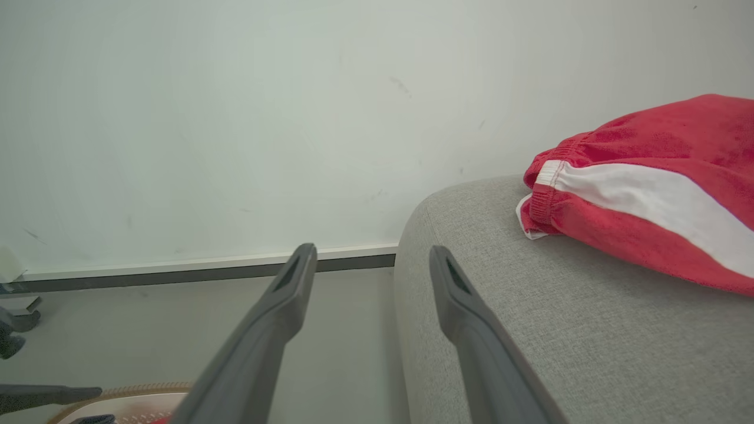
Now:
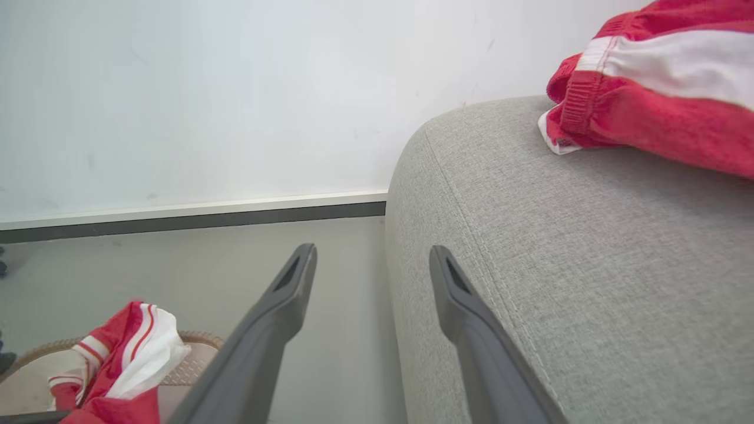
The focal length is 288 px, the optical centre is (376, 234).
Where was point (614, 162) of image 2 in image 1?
[573, 248]
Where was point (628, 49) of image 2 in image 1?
[571, 173]
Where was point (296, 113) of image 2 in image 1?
[313, 180]
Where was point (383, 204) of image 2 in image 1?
[392, 256]
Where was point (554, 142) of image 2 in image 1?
[526, 230]
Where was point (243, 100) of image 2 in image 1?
[268, 171]
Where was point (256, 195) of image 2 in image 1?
[275, 249]
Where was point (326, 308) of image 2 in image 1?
[339, 358]
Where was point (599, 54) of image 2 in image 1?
[552, 173]
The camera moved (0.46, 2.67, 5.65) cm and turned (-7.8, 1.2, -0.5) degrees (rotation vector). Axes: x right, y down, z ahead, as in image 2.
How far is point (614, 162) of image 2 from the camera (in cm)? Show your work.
Match in image 1: (573, 248)
Lens distortion: too large to triangulate
Depth by eye ≈ 17.7 cm
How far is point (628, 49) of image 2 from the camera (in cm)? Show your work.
Match in image 1: (571, 173)
Lens distortion: too large to triangulate
Depth by eye ≈ 14.3 cm
